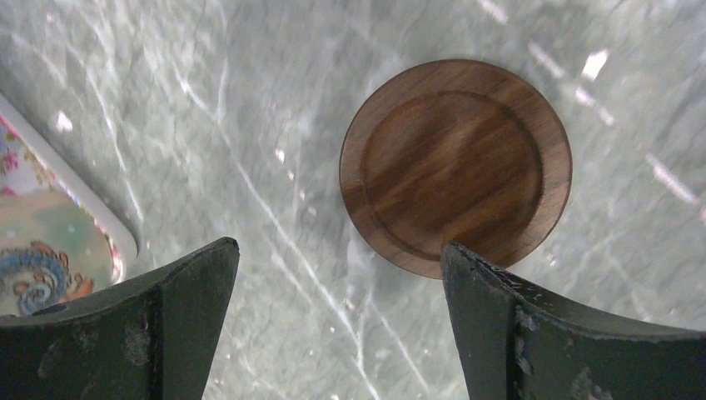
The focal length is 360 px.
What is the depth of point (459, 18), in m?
0.130
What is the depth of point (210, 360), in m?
0.123
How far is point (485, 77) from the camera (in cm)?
13.1
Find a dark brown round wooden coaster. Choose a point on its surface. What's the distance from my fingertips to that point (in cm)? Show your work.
Where the fingertips would meet: pixel (337, 244), depth ≈ 14.9 cm
Dark brown round wooden coaster: pixel (454, 171), depth ≈ 14.3 cm
Forward = object depth - fingertip depth = 14.3 - 14.9 = -0.6 cm
Right of the fingertips ≈ 4.7 cm
Down from the fingertips ≈ -3.0 cm
Straight-line distance = √(forward² + right² + down²) = √((-0.6)² + 4.7² + (-3.0)²) = 5.6 cm
